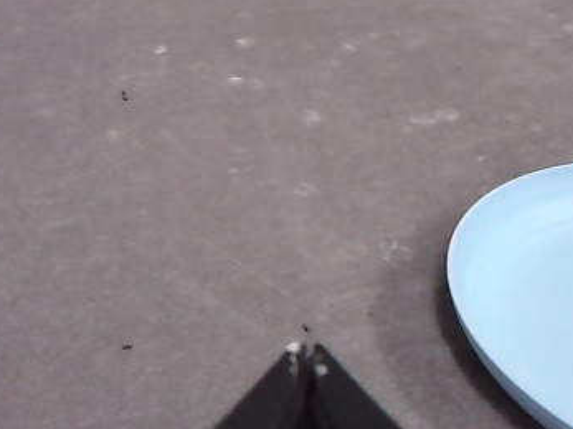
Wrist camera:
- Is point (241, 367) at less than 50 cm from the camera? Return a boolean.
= true
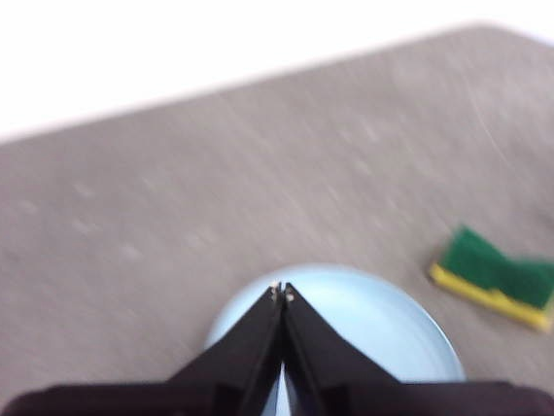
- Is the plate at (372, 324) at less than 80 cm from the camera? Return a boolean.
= true
